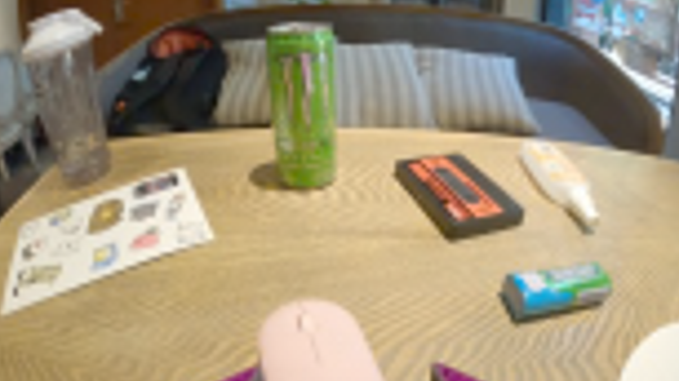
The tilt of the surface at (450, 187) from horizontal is 1°.
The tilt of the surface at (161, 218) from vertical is 90°.
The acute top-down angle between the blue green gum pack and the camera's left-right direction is 4°.
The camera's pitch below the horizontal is 31°.
